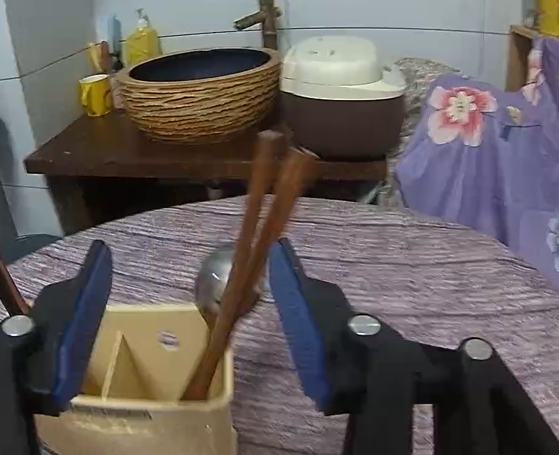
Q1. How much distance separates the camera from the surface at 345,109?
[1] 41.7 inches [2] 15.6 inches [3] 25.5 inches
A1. [3]

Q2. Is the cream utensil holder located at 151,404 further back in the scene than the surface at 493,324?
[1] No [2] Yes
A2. [1]

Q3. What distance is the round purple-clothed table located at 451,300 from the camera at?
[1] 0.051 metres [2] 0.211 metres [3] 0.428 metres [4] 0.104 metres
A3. [3]

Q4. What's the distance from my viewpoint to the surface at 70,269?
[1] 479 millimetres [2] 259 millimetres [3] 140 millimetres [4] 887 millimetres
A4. [1]

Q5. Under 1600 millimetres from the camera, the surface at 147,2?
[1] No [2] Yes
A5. [2]

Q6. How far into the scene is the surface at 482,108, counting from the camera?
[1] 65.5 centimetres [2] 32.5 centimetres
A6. [1]

